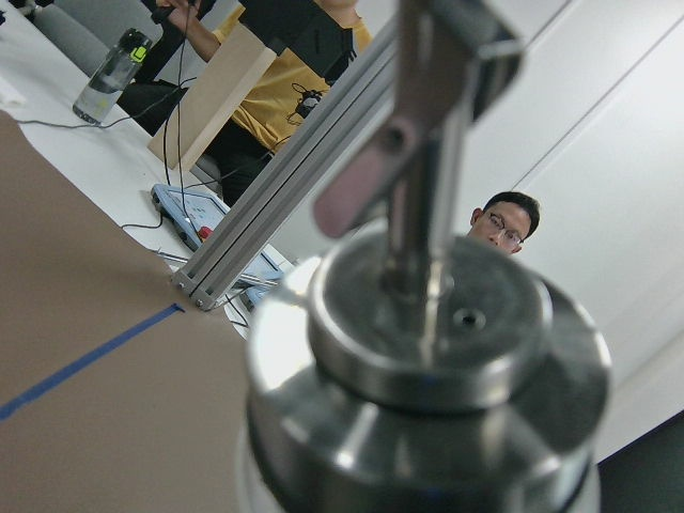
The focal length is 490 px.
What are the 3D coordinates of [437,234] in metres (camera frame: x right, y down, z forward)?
(0.025, -0.005, 0.128)

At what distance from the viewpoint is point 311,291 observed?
0.465 ft

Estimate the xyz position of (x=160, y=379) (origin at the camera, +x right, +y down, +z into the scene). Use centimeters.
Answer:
(-18.7, 12.8, 50.6)

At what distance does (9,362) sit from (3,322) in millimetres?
45

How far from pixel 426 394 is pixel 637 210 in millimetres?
2638

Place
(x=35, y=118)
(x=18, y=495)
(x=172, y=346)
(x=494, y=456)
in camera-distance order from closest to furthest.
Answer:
(x=494, y=456), (x=18, y=495), (x=172, y=346), (x=35, y=118)

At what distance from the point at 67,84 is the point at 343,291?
1359 mm

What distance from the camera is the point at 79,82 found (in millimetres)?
1296

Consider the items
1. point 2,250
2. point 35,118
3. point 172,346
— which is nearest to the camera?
point 2,250

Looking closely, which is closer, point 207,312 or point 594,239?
point 207,312

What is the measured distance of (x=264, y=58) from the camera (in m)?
1.237

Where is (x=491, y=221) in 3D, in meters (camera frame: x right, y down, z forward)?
(0.501, -0.112, 1.675)

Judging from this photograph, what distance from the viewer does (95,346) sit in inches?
18.81

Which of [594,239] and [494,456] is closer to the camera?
[494,456]

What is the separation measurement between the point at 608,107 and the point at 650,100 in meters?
0.180

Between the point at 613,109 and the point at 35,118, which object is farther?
the point at 613,109

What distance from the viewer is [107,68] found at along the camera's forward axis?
1.110m

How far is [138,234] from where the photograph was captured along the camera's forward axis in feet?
2.988

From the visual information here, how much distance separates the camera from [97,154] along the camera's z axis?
105.1cm

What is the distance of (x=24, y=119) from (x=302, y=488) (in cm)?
106.1

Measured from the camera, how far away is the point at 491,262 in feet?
0.477

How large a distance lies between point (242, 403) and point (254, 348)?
46.5cm

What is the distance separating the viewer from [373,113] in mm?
573
